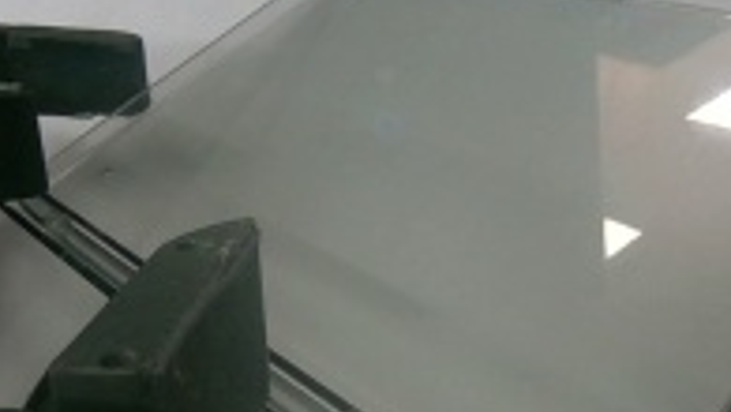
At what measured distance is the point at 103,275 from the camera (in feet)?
0.56

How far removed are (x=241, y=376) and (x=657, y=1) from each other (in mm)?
143

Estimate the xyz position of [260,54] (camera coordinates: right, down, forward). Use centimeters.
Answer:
(-3.2, -4.7, 26.7)

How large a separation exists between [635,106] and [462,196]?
4.3 cm

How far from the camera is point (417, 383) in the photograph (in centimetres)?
16.8

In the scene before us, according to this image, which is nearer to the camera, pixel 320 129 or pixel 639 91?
pixel 639 91

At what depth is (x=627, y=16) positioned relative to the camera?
190 millimetres

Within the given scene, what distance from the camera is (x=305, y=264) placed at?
0.20 m

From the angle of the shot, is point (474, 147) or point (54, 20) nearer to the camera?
point (474, 147)

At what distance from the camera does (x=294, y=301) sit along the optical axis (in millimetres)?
201

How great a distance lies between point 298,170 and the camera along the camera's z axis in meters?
0.23

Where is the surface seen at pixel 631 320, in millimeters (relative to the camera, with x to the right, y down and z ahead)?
(50, 22, 149)

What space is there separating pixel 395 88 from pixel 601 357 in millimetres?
102

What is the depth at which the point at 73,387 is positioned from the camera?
0.227 ft

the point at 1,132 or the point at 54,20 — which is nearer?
the point at 1,132

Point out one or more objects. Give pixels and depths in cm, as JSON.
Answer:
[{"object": "lid", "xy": [537, 226], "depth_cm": 17.2}]

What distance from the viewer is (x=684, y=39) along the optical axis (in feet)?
0.58

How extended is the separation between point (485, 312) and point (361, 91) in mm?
86
